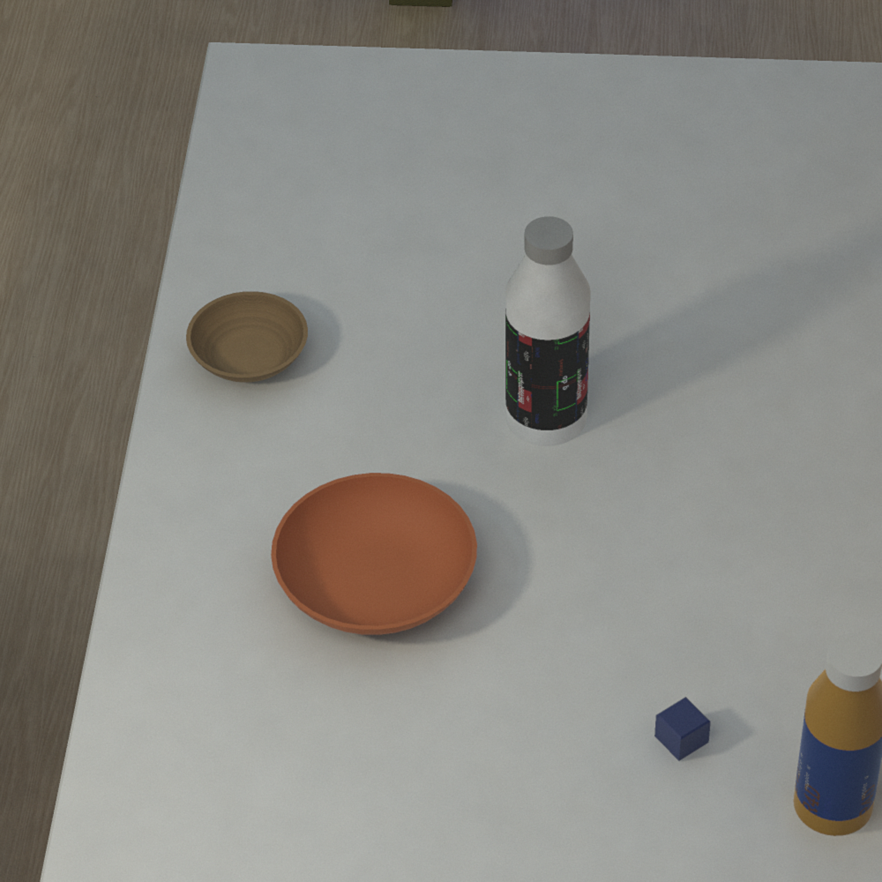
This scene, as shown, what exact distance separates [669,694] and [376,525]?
0.222 metres

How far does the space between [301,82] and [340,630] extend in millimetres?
542

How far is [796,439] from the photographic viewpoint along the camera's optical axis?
1.787 metres

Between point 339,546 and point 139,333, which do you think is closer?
point 339,546

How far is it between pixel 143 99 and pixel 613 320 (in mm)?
1325

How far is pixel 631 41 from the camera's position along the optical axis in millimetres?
3126

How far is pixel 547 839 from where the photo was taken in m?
1.577

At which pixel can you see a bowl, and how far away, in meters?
[247,336], 1.855 meters

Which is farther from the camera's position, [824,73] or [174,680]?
[824,73]

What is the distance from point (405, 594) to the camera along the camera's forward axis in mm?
1698

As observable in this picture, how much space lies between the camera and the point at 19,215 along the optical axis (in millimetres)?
2945

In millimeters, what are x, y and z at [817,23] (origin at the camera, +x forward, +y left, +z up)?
(3143, -432, 479)

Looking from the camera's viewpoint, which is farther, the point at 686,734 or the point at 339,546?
the point at 339,546

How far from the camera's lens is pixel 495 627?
168.4 cm

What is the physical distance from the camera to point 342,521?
1731 mm

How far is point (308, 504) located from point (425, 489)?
74 mm

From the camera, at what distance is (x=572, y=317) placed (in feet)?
5.600

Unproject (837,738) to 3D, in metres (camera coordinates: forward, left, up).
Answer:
(1.509, -0.219, -0.164)

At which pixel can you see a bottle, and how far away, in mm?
(547, 338), 1714 mm
